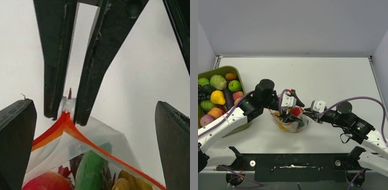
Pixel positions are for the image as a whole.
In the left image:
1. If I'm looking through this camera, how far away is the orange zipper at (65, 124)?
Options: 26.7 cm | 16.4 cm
16.4 cm
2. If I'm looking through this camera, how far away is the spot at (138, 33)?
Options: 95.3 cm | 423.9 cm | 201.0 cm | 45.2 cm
45.2 cm
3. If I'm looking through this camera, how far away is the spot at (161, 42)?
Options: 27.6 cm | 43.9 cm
43.9 cm
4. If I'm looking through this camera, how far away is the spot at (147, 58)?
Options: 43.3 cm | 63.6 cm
43.3 cm
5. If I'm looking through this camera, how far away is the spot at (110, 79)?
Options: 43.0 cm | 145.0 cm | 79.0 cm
43.0 cm
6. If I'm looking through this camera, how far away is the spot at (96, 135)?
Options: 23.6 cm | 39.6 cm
39.6 cm
